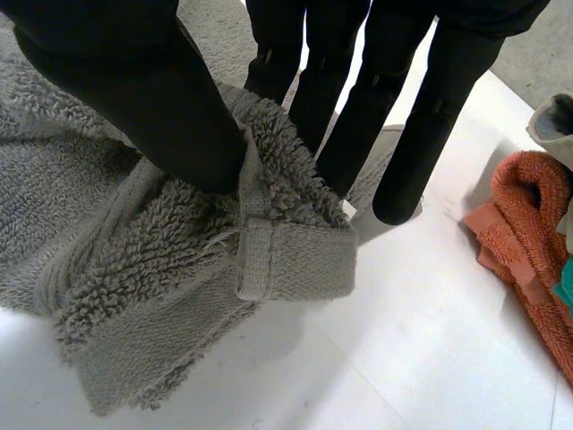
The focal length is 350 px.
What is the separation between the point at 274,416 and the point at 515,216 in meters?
0.20

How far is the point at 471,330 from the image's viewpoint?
215 millimetres

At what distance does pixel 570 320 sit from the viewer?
0.701ft

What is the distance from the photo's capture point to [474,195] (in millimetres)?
299

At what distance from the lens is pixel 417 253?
230 mm

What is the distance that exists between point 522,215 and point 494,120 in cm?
23.8

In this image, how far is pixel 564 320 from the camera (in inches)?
8.61

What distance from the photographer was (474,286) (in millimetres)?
237

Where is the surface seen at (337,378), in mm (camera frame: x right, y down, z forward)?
(25, 77, 162)

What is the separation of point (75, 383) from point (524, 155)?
0.28 meters

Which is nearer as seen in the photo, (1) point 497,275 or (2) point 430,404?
(2) point 430,404

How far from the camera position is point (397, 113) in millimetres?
319

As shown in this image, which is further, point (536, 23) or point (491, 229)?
point (536, 23)

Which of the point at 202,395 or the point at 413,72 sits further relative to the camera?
the point at 413,72

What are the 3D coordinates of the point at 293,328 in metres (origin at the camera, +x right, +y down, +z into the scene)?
(0.005, 0.054, 0.165)

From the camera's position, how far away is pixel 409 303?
20.5 centimetres

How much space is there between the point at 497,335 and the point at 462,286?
36mm

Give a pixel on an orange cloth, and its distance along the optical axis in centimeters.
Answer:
[528, 233], 22.8 centimeters
